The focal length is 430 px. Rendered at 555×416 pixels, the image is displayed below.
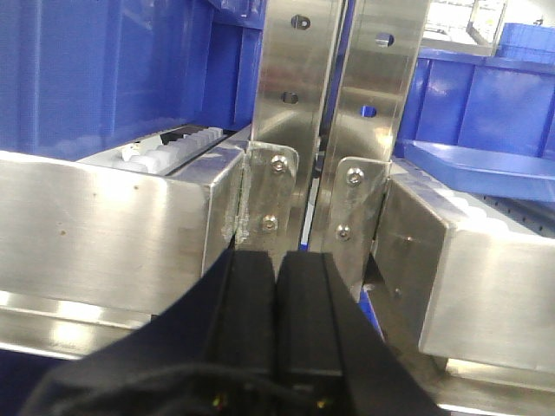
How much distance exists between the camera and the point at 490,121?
70.7 centimetres

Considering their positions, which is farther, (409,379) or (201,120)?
(201,120)

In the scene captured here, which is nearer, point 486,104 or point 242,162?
point 242,162

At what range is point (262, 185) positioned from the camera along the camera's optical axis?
0.327 meters

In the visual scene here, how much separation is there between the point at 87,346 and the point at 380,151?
0.751ft

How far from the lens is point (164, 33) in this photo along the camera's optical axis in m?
0.427

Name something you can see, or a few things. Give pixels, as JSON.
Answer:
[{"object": "tray", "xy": [486, 165]}]

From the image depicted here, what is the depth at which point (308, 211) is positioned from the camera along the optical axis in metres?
0.333

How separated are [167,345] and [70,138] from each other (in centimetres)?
24.3

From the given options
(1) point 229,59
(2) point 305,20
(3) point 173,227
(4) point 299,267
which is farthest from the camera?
(1) point 229,59

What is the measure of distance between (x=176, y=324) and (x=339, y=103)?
0.255m

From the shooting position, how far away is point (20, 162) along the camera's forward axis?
19.8 cm

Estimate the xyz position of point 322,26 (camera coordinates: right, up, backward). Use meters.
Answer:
(0.036, 0.108, -0.288)

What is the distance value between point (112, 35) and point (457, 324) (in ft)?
0.926

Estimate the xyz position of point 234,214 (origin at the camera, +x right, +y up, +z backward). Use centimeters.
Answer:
(-2.4, -1.9, -31.6)

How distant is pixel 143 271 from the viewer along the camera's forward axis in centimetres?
20.8

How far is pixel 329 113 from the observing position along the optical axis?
312mm

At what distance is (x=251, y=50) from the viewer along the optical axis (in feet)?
2.056
